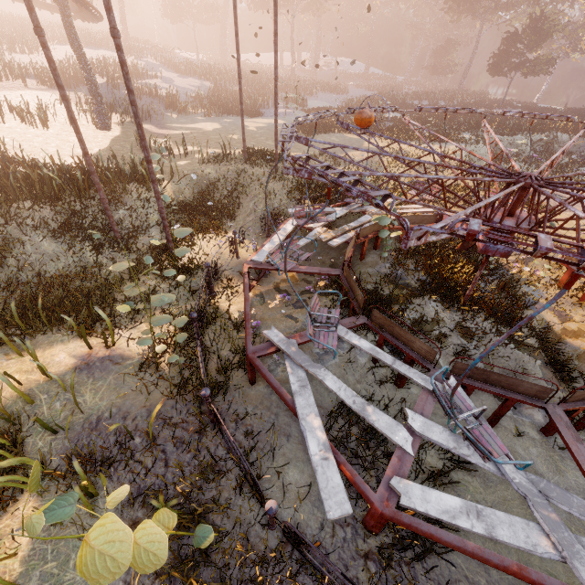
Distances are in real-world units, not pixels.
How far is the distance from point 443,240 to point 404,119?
423cm

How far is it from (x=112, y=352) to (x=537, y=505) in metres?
7.93

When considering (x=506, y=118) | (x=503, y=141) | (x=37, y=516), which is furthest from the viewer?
(x=506, y=118)

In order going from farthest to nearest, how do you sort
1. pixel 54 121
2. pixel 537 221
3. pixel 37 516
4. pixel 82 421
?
pixel 54 121, pixel 537 221, pixel 82 421, pixel 37 516

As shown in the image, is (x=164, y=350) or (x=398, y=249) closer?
(x=164, y=350)

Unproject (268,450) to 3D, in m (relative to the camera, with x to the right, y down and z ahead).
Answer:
(-0.41, 2.70, 5.01)

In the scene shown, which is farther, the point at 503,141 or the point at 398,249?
the point at 503,141

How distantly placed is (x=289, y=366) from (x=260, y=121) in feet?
86.0

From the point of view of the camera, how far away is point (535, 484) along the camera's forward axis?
12.9 ft

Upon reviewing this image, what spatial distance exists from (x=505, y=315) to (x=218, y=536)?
7626 mm

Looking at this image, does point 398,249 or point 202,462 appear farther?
point 398,249

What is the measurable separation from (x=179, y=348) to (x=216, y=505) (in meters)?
3.82

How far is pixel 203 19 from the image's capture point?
51531 mm

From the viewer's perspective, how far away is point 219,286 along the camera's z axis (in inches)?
360

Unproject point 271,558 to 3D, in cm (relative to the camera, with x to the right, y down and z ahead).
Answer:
(-27, 353, 387)

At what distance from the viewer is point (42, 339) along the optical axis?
690 cm

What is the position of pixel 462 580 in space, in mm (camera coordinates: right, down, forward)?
(2261, 3824, 3879)

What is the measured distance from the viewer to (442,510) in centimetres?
368

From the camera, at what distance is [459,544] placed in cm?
346

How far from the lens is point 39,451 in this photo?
15.1ft

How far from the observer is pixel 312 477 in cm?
470

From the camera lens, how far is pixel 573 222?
1234 cm

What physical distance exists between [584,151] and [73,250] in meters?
34.4
